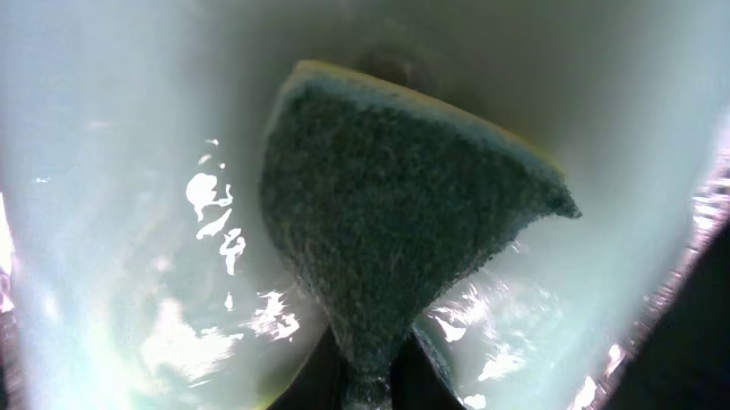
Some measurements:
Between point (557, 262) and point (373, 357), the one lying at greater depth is point (557, 262).
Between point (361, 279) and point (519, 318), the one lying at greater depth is point (519, 318).
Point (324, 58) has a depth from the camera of 3 in.
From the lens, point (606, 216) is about 4 in away.
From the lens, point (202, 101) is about 3 in away.
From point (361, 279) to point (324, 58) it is 2 in.
